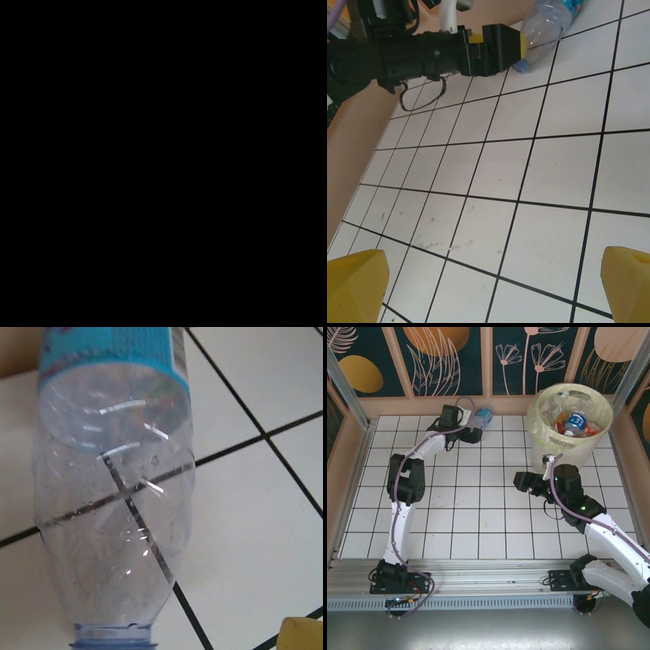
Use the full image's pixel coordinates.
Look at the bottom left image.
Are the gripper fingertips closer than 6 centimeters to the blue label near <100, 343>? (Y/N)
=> N
